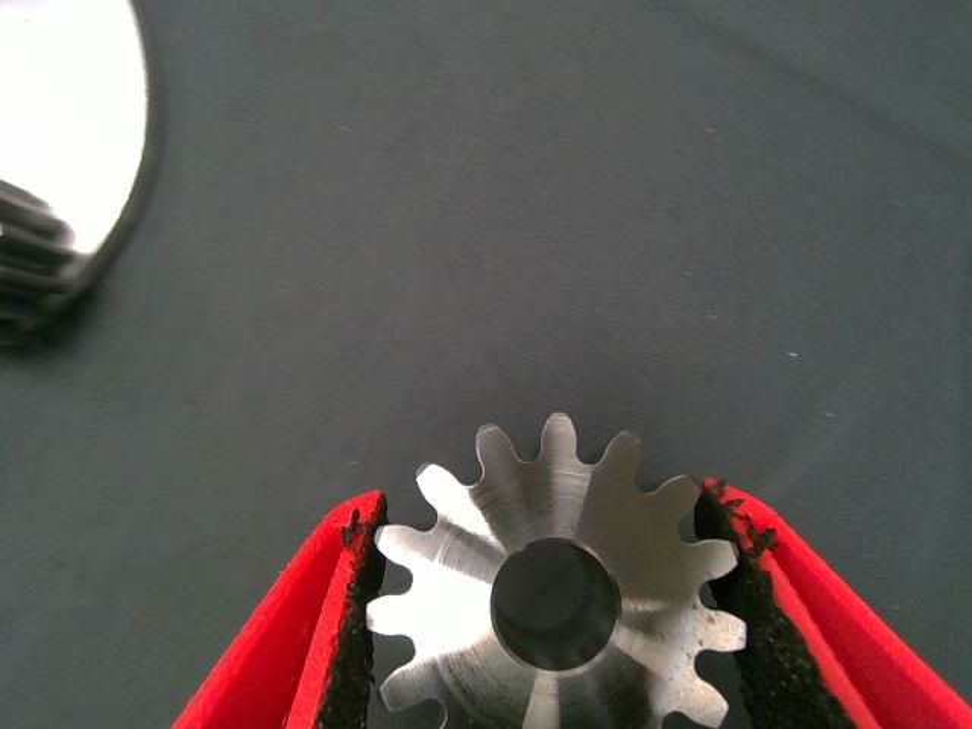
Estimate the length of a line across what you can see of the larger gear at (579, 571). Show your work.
Actual span: about 4.1 cm
Edge pixels: (410, 571), (728, 571)
Apparent span = 728 - 410 = 318 px
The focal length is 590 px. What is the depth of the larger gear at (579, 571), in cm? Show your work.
Distance from the camera = focal length * actual span / apparent span = 590 * 4.1 / 318 = 7.6 cm
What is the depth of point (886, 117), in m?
0.17
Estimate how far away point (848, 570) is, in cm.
15.9
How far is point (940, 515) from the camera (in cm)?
16.2
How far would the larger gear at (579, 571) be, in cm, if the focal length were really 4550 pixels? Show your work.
Distance from the camera = focal length * actual span / apparent span = 4550 * 4.1 / 318 = 58.7 cm
